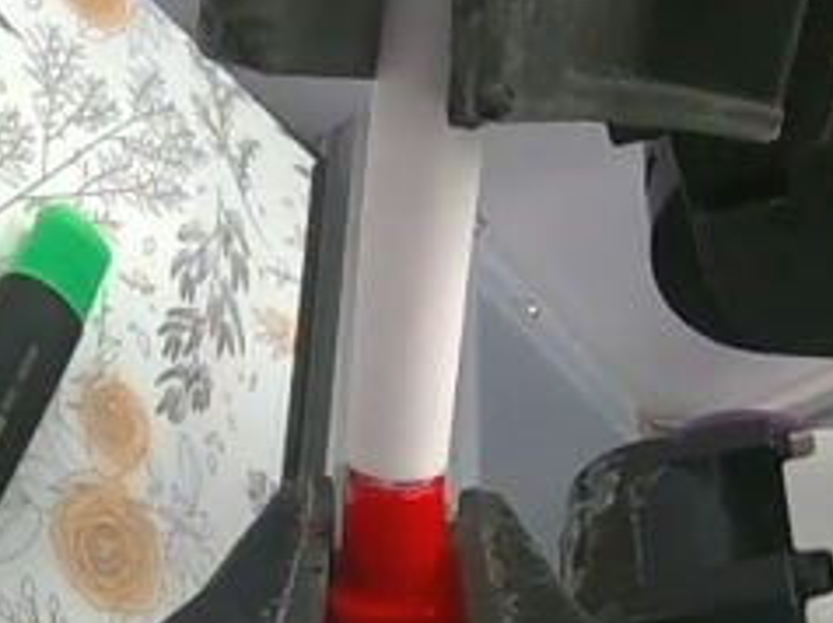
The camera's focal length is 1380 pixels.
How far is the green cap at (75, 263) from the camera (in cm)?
38.1
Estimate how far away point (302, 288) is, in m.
0.52
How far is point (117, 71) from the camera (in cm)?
47.5
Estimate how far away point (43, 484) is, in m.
0.36
